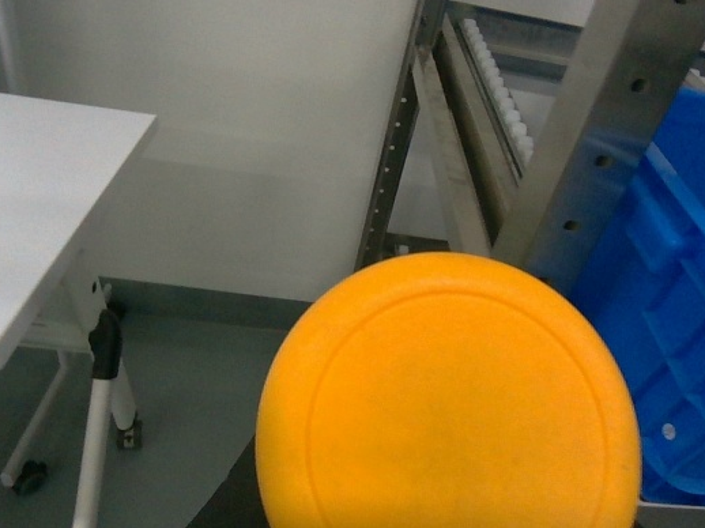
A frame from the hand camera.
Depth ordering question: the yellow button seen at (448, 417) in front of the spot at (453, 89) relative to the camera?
yes
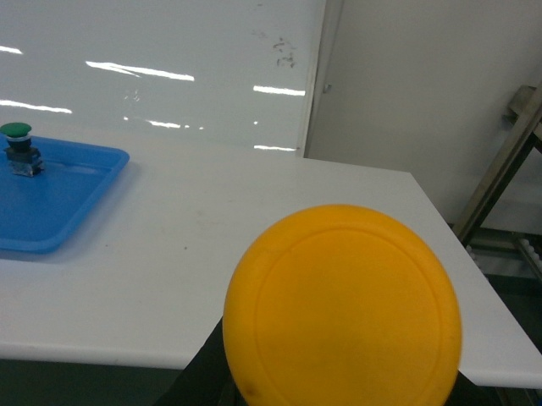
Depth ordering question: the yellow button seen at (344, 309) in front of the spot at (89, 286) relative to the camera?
yes
